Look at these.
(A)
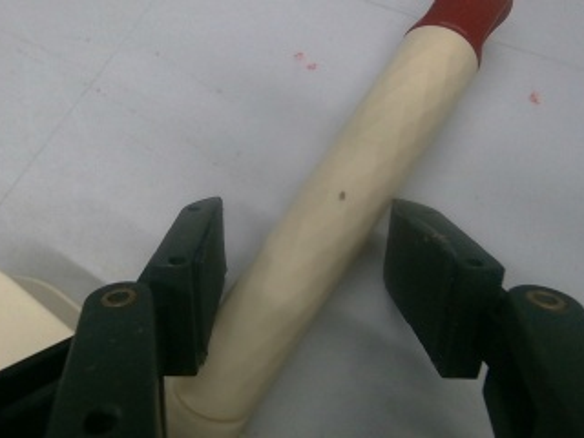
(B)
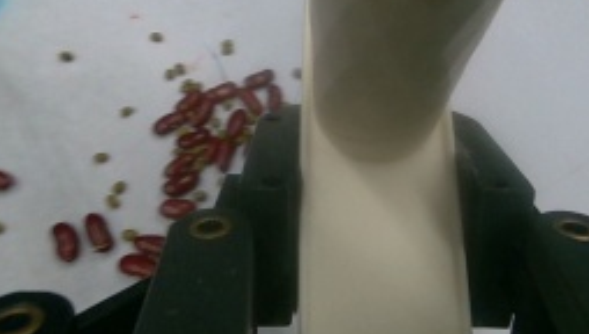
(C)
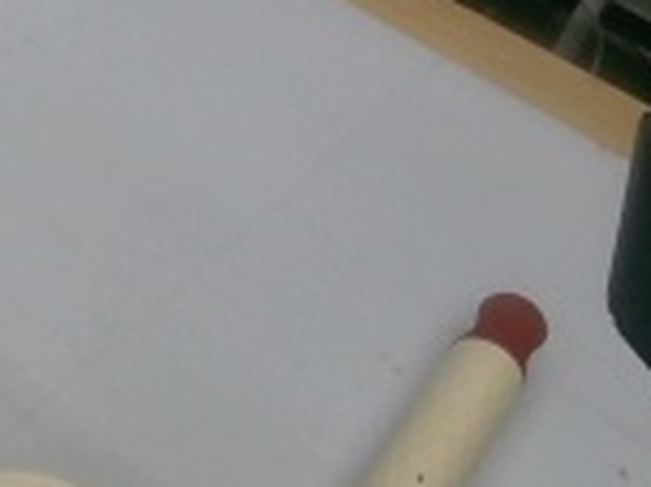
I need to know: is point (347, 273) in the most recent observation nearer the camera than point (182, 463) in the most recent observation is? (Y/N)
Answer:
N
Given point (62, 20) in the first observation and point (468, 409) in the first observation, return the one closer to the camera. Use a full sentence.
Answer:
Looking at point (62, 20) in the first observation and point (468, 409) in the first observation, what sits nearer the lens is point (468, 409) in the first observation.
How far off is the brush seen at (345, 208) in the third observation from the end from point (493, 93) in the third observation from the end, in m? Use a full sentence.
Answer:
Going straight from point (493, 93) in the third observation from the end to the brush seen at (345, 208) in the third observation from the end covers 0.069 m.
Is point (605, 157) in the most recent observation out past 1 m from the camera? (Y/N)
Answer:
N
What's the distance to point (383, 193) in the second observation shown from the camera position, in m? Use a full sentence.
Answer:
Relative to the camera, point (383, 193) in the second observation shown sits at a depth of 0.087 m.
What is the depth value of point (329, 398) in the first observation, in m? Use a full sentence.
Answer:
Measured from the camera, point (329, 398) in the first observation is 0.102 m away.
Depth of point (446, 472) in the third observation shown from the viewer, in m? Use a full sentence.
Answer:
The camera sees point (446, 472) in the third observation shown at a depth of 0.256 m.
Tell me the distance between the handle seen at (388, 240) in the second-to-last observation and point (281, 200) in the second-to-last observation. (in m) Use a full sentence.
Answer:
The distance separating the handle seen at (388, 240) in the second-to-last observation and point (281, 200) in the second-to-last observation is roughly 0.019 m.
